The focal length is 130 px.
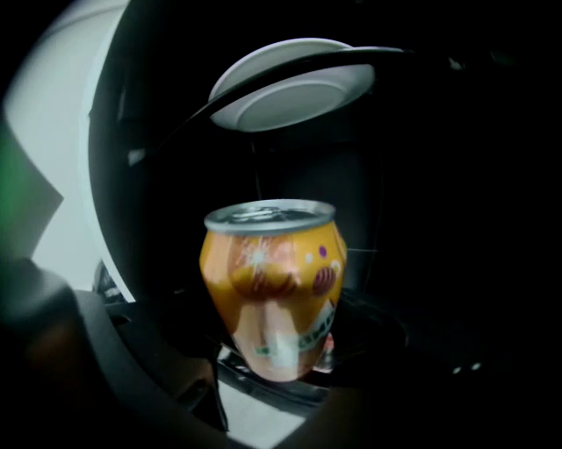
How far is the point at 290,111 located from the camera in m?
0.10

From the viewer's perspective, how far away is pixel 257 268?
0.04 m

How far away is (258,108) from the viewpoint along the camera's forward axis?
9.9 centimetres

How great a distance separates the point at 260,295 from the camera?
0.04m

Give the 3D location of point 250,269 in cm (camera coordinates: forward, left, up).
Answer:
(4.2, 1.0, -1.6)

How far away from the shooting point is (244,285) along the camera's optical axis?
0.141ft

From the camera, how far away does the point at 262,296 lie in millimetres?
44

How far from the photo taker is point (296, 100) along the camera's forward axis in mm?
88

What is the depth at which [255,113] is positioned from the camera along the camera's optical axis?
10.6 cm

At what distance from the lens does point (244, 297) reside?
0.04 m

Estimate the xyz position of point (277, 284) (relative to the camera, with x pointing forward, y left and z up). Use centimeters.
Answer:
(4.3, 0.1, -2.1)

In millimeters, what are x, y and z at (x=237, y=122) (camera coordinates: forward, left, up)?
(118, 47, 108)
